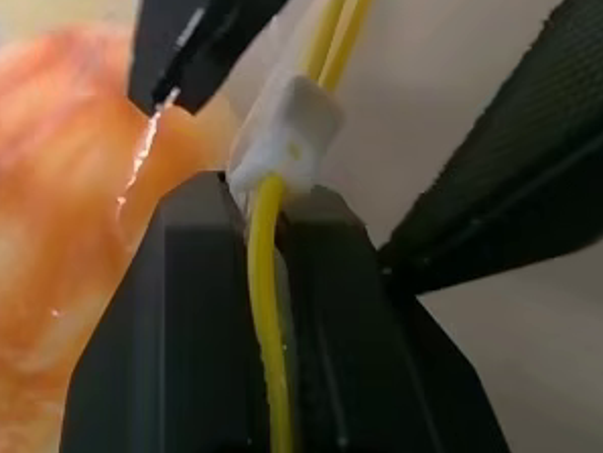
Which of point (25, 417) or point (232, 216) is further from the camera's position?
point (25, 417)

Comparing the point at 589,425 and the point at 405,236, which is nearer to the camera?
the point at 405,236

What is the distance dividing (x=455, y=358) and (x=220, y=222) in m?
0.024

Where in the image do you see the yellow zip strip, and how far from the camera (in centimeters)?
(273, 309), 7.1 centimeters

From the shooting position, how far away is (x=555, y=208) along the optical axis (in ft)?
0.245

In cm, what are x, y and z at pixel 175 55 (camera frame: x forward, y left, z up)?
(7.6, 1.2, 1.6)

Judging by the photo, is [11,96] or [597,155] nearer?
[597,155]

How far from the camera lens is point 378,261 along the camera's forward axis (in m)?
0.082

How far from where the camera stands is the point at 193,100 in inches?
3.42

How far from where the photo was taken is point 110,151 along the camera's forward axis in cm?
11.6

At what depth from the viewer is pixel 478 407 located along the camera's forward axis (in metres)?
0.070

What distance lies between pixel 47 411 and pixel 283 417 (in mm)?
62

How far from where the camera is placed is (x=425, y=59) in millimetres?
135

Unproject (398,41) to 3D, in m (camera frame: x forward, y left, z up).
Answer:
(0.138, -0.016, 0.031)

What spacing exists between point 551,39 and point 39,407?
8.3 centimetres

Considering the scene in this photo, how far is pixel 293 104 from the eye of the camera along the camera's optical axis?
0.303ft

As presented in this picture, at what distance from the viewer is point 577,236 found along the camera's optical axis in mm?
79
